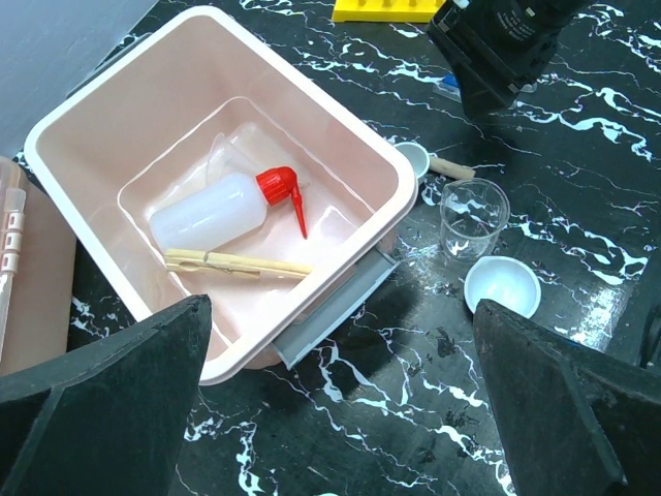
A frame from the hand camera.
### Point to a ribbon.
I don't see the ribbon anywhere in the frame.

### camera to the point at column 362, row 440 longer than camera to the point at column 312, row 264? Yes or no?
no

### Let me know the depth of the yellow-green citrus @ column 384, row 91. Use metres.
I'd need a view that shows the yellow-green citrus, and this one doesn't.

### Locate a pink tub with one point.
column 52, row 134

